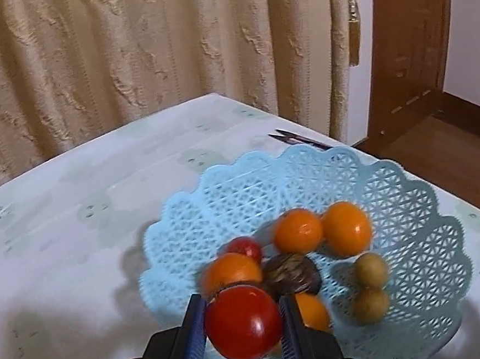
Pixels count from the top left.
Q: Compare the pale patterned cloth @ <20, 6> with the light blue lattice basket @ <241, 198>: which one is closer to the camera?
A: the light blue lattice basket
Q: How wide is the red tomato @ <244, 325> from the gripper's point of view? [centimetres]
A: 2.6 centimeters
